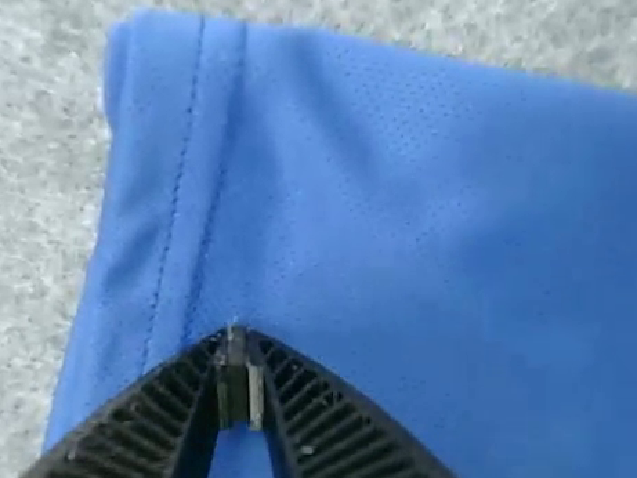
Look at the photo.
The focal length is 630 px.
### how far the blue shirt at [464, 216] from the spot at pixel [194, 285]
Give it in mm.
54 mm

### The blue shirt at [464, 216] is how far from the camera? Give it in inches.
4.8 in

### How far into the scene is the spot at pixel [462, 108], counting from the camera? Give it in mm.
121 mm

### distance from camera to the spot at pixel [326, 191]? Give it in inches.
4.8 in

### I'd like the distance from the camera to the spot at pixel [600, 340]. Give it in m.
0.126 m

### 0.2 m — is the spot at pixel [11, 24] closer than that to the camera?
yes

